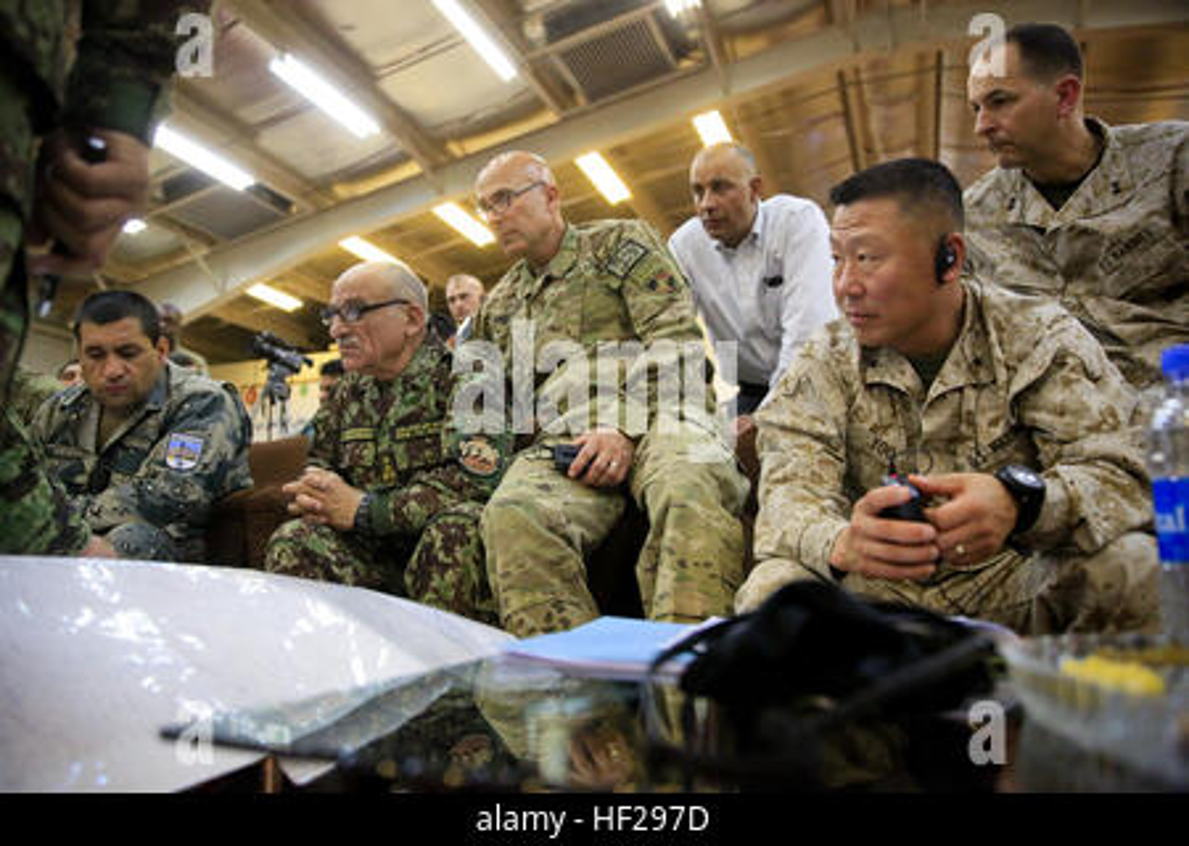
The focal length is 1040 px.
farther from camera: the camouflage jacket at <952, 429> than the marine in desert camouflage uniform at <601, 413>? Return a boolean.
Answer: False
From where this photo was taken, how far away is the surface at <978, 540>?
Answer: 1.45 m
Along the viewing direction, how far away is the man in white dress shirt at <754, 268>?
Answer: 3.08 m
